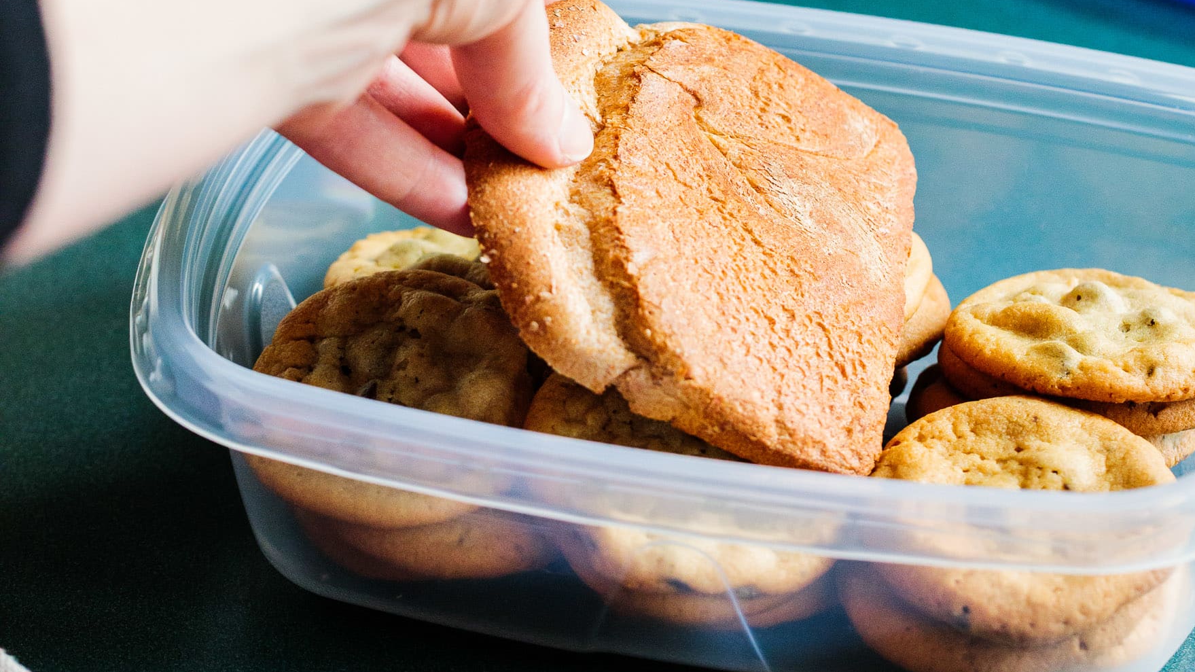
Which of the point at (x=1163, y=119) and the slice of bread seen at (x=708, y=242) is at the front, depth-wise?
the slice of bread seen at (x=708, y=242)
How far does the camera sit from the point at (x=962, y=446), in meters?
~0.542m
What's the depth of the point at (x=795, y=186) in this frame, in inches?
~22.6in
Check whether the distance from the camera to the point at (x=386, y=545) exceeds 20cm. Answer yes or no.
yes
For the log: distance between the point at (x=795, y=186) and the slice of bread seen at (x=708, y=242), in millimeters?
~36mm
